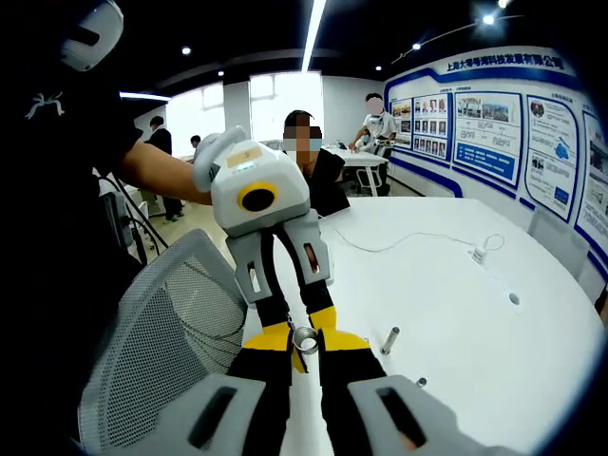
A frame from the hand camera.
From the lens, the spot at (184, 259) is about 0.280 meters away.
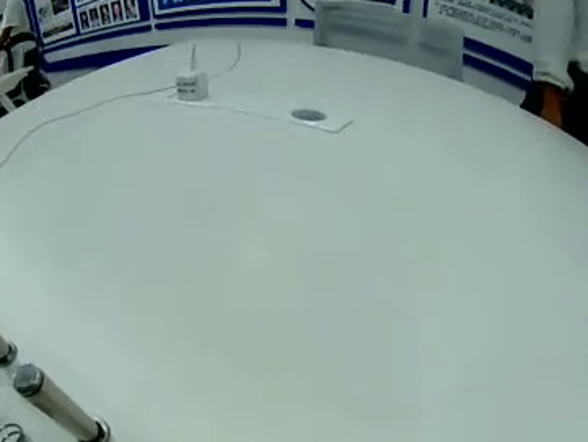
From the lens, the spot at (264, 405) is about 0.132 meters away.
